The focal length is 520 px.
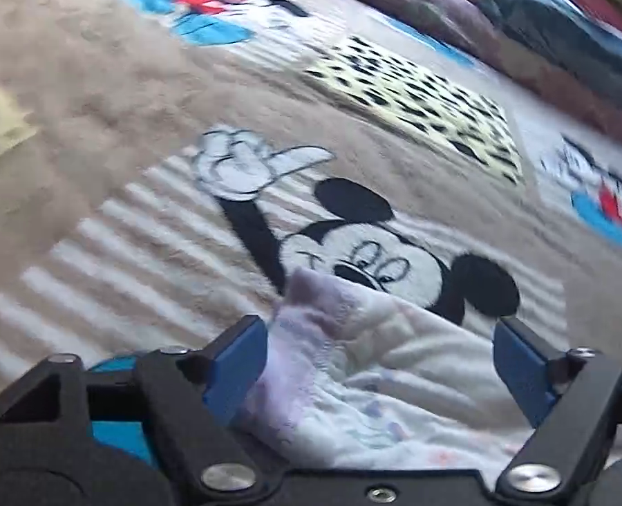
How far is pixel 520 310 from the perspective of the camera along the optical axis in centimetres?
33.0

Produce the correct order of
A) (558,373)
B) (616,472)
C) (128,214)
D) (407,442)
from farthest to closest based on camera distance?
(128,214) → (407,442) → (558,373) → (616,472)

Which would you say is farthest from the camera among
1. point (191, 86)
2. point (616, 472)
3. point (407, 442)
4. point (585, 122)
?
point (585, 122)

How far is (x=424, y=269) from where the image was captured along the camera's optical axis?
1.082 feet

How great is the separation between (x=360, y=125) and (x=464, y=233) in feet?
0.533

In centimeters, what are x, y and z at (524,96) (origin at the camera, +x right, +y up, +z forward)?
(40.7, 30.0, 89.6)

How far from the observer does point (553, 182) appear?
0.562 m

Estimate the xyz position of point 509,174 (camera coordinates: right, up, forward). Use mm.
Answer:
(216, 85, 528)

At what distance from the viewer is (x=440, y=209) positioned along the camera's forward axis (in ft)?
1.325

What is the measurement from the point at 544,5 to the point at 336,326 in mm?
1047

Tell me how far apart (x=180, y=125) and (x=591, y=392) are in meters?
0.343

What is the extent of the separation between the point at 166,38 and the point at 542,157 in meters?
0.495

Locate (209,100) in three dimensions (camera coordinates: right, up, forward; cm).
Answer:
(-8.6, 12.4, 40.8)

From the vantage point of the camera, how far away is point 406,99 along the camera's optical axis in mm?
595

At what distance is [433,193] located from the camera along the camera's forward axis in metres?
0.421

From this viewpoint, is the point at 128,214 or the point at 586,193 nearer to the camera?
the point at 128,214

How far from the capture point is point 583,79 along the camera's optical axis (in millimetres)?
984

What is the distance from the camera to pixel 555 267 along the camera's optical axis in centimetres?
39.7

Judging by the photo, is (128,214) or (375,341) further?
(128,214)

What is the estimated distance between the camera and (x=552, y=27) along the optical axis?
3.147 ft

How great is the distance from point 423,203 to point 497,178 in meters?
0.150

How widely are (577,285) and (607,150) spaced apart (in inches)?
24.38

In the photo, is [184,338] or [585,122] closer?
[184,338]
